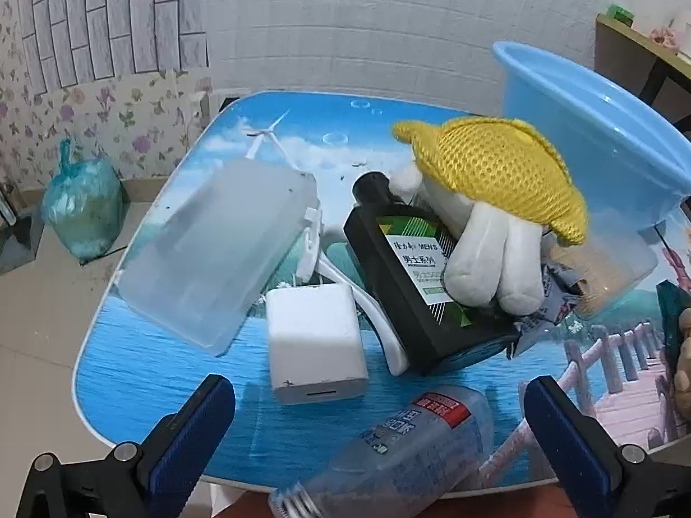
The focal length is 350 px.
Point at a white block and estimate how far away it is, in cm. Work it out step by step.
Position in the image: (315, 349)
Endpoints: (268, 348), (360, 339)
Apparent size = sqrt((360 - 268)**2 + (348 - 339)**2) = 92 px
Actual size ~ 3.7 cm
Depth = focal length * actual size / apparent size = 350 * 3.7 / 92 = 14.1 cm
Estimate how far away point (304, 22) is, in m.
0.58
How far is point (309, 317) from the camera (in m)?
0.14
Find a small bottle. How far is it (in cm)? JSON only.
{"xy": [411, 458], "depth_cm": 9.8}
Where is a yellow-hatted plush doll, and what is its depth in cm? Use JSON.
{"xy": [493, 177], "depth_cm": 14.3}
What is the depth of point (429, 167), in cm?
14.4
